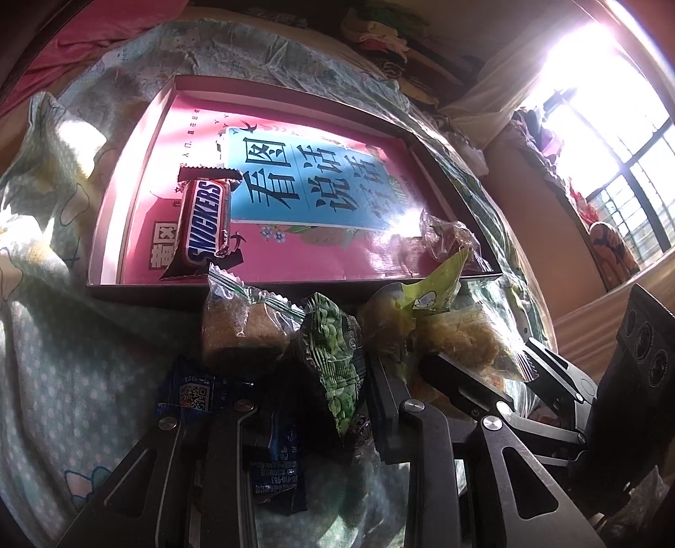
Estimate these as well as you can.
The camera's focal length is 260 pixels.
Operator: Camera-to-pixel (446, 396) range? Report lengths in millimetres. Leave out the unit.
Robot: 118
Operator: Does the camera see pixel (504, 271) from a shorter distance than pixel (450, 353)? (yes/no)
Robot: no
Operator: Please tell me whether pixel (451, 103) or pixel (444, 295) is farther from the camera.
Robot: pixel (451, 103)
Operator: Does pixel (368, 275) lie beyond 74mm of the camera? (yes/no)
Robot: yes
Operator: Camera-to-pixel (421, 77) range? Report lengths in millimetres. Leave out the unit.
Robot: 1178
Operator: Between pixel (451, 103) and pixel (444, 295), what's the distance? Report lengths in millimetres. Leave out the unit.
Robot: 1873
